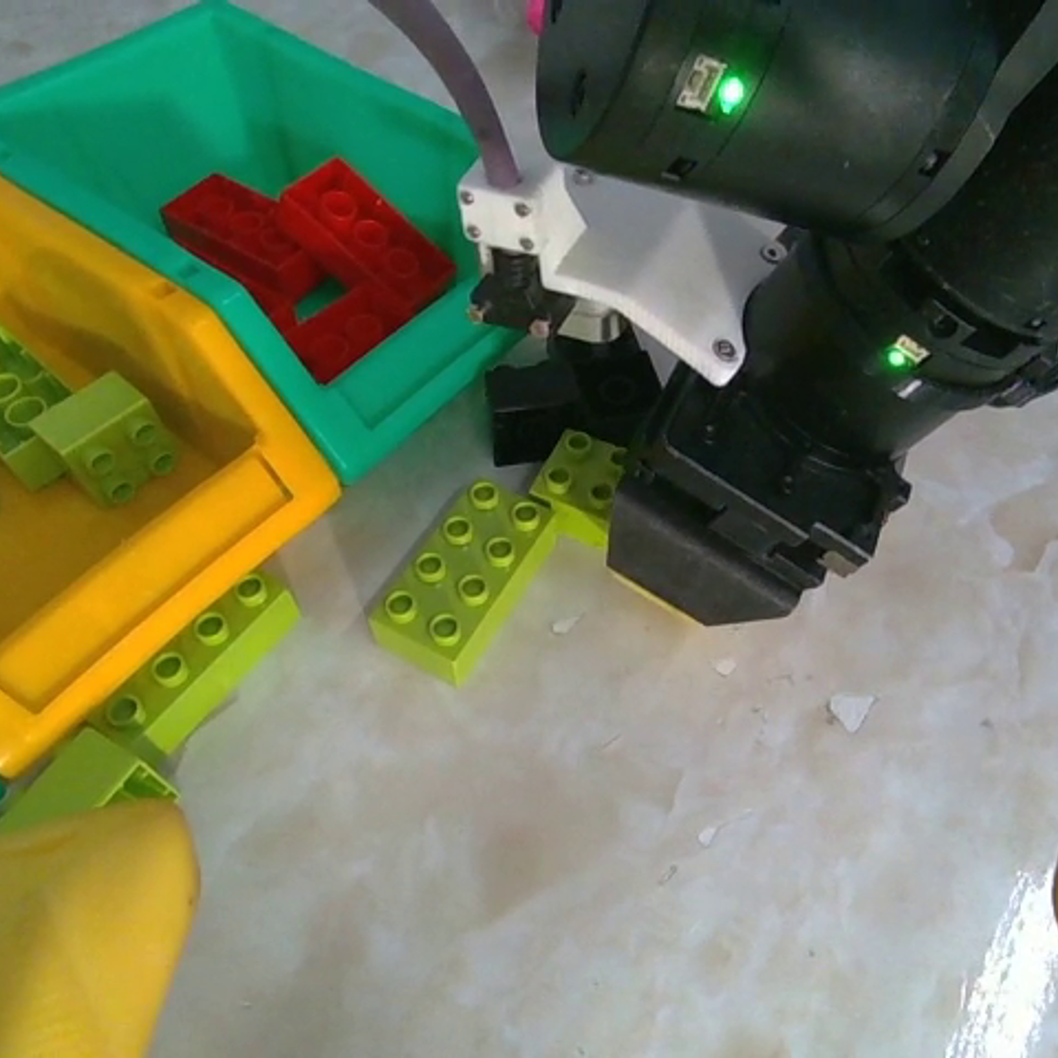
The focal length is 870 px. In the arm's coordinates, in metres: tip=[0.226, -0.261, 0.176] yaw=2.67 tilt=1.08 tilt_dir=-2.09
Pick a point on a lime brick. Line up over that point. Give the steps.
Lime brick: pixel (439, 616)
Going straight down, the gripper lands at: (566, 1027)
Offset right in the image: about -0.044 m
Offset up in the image: about 0.107 m
Image right, in the arm's axes = (cos(yaw), sin(yaw)) = (cos(2.67), sin(2.67)) = (-0.891, 0.454)
Image up, in the arm's axes = (-sin(yaw), cos(yaw)) = (-0.454, -0.891)
Move = offset right * image right + offset up * image up = -0.044 * (-0.891, 0.454) + 0.107 * (-0.454, -0.891) = (-0.009, -0.115) m
Goal = tip + move = (0.226, -0.261) + (-0.009, -0.115) = (0.217, -0.376) m
Length of the move = sqrt((-0.009)^2 + (-0.115)^2) = 0.115 m
Lined up already (within 0.02 m)? 0.115 >= 0.02, so no
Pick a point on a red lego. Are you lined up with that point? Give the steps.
Red lego: pixel (223, 221)
Going straight down, the gripper lands at: (566, 1027)
Offset right in the image: about -0.152 m
Offset up in the image: about 0.279 m
Image right, in the arm's axes = (cos(yaw), sin(yaw)) = (cos(2.67), sin(2.67)) = (-0.891, 0.454)
Image up, in the arm's axes = (-sin(yaw), cos(yaw)) = (-0.454, -0.891)
Move = offset right * image right + offset up * image up = -0.152 * (-0.891, 0.454) + 0.279 * (-0.454, -0.891) = (0.009, -0.318) m
Goal = tip + move = (0.226, -0.261) + (0.009, -0.318) = (0.235, -0.579) m
Length of the move = sqrt(0.009^2 + (-0.318)^2) = 0.318 m
Lined up (within 0.02 m)? 0.318 >= 0.02, so no
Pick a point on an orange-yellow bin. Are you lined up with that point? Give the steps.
Orange-yellow bin: pixel (7, 585)
Going straight down, the gripper lands at: (566, 1027)
Offset right in the image: about -0.186 m
Offset up in the image: about 0.121 m
Image right, in the arm's axes = (cos(yaw), sin(yaw)) = (cos(2.67), sin(2.67)) = (-0.891, 0.454)
Image up, in the arm's axes = (-sin(yaw), cos(yaw)) = (-0.454, -0.891)
Move = offset right * image right + offset up * image up = -0.186 * (-0.891, 0.454) + 0.121 * (-0.454, -0.891) = (0.111, -0.192) m
Goal = tip + move = (0.226, -0.261) + (0.111, -0.192) = (0.337, -0.453) m
Length of the move = sqrt(0.111^2 + (-0.192)^2) = 0.222 m
Lined up (within 0.02 m)? 0.222 >= 0.02, so no
